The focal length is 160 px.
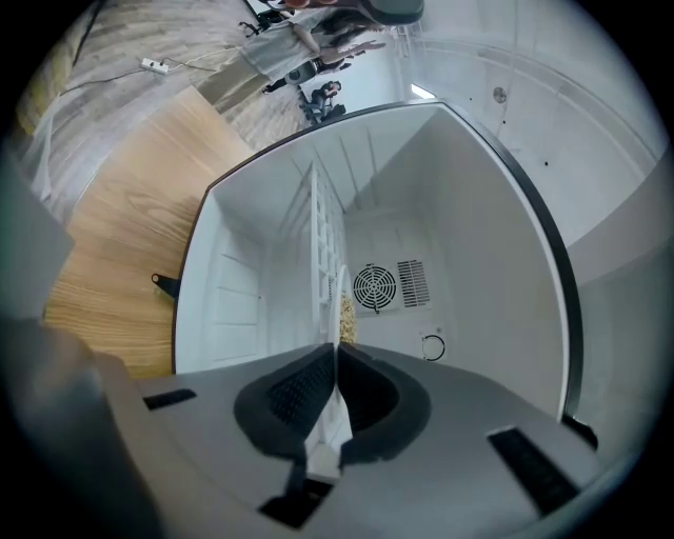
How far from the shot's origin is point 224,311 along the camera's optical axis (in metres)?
0.243

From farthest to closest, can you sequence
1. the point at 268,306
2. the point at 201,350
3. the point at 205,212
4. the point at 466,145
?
1. the point at 268,306
2. the point at 205,212
3. the point at 201,350
4. the point at 466,145

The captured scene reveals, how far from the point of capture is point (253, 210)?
0.939 feet

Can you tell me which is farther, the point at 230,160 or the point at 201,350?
the point at 230,160

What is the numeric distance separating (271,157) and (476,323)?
38.3 cm

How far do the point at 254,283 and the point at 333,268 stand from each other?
0.696 ft

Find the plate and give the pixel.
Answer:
(344, 300)

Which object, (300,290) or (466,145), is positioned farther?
(300,290)

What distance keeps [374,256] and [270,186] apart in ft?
0.766

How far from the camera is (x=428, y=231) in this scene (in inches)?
11.52

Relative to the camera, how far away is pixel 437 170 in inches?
7.91

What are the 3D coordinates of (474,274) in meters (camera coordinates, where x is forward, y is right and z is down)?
(0.175, 0.184, 0.010)

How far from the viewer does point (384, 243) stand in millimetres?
314

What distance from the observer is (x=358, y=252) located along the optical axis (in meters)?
0.324

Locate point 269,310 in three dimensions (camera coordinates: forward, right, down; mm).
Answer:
(332, -151, 96)

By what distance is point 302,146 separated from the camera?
0.636 ft

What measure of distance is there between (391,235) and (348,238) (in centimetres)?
9.1

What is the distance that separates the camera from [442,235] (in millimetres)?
254
